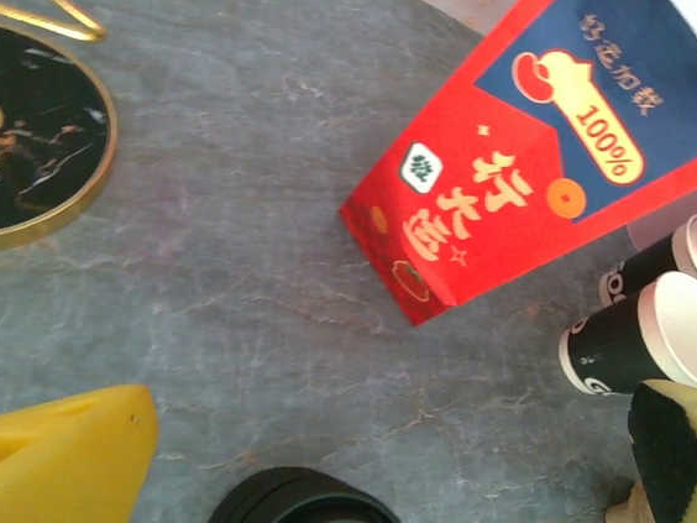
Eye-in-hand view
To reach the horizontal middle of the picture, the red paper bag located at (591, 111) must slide left.
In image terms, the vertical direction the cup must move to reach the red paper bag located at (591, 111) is up.
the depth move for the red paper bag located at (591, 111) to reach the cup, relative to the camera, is farther
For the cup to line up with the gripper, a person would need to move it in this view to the left.
